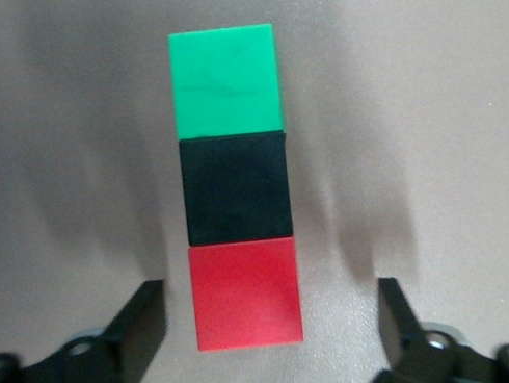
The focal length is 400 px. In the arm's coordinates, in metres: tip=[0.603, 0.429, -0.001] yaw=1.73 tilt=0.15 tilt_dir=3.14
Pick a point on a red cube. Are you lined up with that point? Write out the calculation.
Red cube: at (246, 292)
Where the gripper would land: (271, 289)
Offset right in the picture ≈ -0.007 m
Offset up in the picture ≈ 0.011 m
Picture right, in the arm's axes = (cos(yaw), sin(yaw)) = (cos(1.73), sin(1.73)) = (-0.159, 0.987)
Picture up, in the arm's axes = (-sin(yaw), cos(yaw)) = (-0.987, -0.159)
Move = offset right × picture right + offset up × picture up = -0.007 × (-0.159, 0.987) + 0.011 × (-0.987, -0.159) = (-0.010, -0.009) m
Goal = tip + move = (0.603, 0.429) + (-0.010, -0.009) = (0.593, 0.420) m
Length of the move = √((-0.010)² + (-0.009)²) = 0.013 m
Lined up (within 0.02 m)? 0.013 < 0.02, so yes
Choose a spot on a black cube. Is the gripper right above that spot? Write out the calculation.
Black cube: at (236, 185)
Where the gripper would land: (271, 289)
Offset right in the picture ≈ -0.010 m
Offset up in the picture ≈ 0.045 m
Picture right, in the arm's axes = (cos(yaw), sin(yaw)) = (cos(1.73), sin(1.73)) = (-0.159, 0.987)
Picture up, in the arm's axes = (-sin(yaw), cos(yaw)) = (-0.987, -0.159)
Move = offset right × picture right + offset up × picture up = -0.010 × (-0.159, 0.987) + 0.045 × (-0.987, -0.159) = (-0.043, -0.017) m
Goal = tip + move = (0.603, 0.429) + (-0.043, -0.017) = (0.560, 0.412) m
Length of the move = √((-0.043)² + (-0.017)²) = 0.046 m
Lined up (within 0.02 m)? 0.046 ≥ 0.02, so no
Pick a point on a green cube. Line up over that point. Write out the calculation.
Green cube: at (222, 78)
Where the gripper would land: (271, 289)
Offset right in the picture ≈ -0.014 m
Offset up in the picture ≈ 0.080 m
Picture right, in the arm's axes = (cos(yaw), sin(yaw)) = (cos(1.73), sin(1.73)) = (-0.159, 0.987)
Picture up, in the arm's axes = (-sin(yaw), cos(yaw)) = (-0.987, -0.159)
Move = offset right × picture right + offset up × picture up = -0.014 × (-0.159, 0.987) + 0.080 × (-0.987, -0.159) = (-0.077, -0.027) m
Goal = tip + move = (0.603, 0.429) + (-0.077, -0.027) = (0.526, 0.402) m
Length of the move = √((-0.077)² + (-0.027)²) = 0.082 m
Already lined up (within 0.02 m)? 0.082 ≥ 0.02, so no
